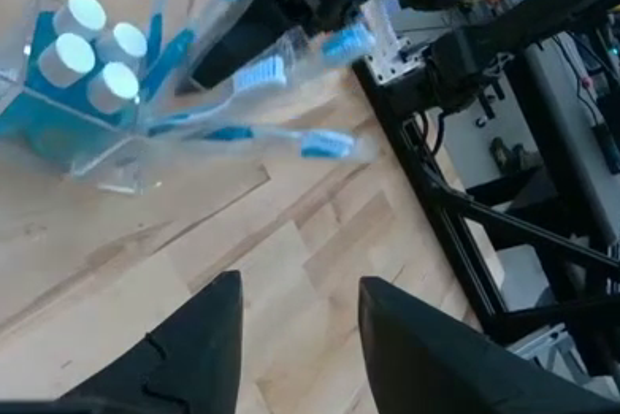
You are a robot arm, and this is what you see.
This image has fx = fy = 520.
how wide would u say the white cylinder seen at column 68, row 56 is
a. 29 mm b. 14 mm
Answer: a
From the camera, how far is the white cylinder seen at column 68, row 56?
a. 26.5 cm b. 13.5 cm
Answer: a
